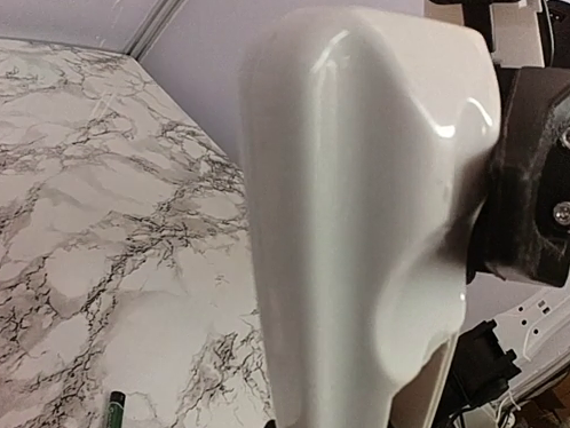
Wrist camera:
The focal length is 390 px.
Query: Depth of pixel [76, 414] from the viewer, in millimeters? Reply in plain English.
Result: From the lens, pixel [76, 414] is about 191 mm away.
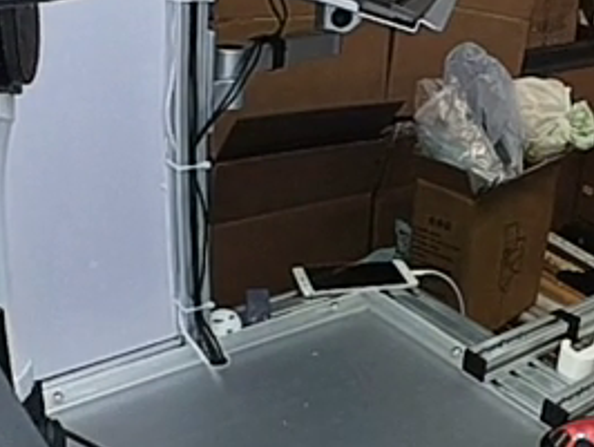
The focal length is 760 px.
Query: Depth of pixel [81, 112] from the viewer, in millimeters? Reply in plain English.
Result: From the lens, pixel [81, 112] is about 681 mm away.
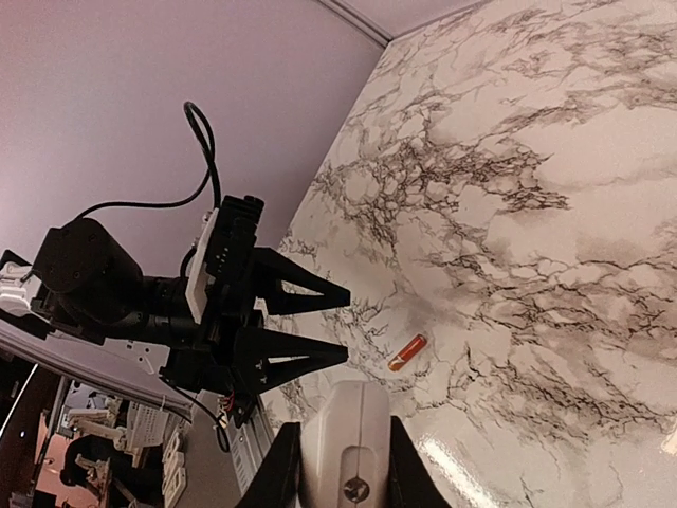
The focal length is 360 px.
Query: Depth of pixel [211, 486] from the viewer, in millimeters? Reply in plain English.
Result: From the lens, pixel [211, 486] is about 551 mm away.
